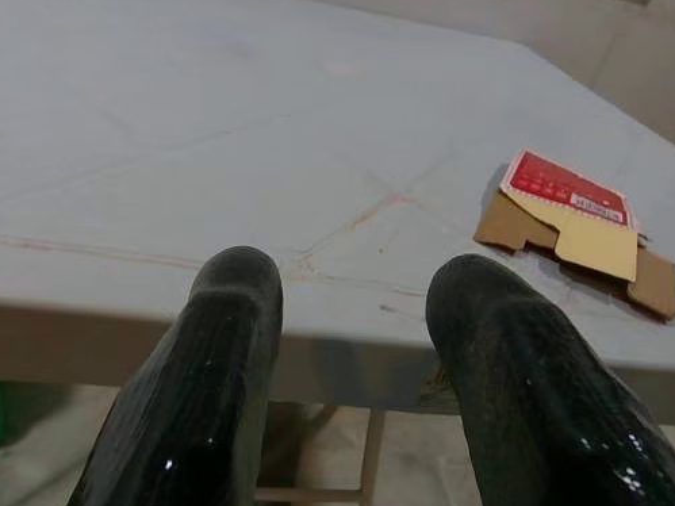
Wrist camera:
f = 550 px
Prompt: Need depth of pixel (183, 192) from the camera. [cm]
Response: The depth is 27.3 cm.

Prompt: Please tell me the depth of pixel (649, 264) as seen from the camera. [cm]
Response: About 31.3 cm.

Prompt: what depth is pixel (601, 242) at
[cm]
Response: Roughly 31.3 cm.

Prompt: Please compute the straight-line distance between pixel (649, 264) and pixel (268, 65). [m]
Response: Straight line: 0.355 m.

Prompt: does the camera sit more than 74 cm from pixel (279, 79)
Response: No.

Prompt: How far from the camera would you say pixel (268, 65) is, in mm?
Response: I'd estimate 501 mm.

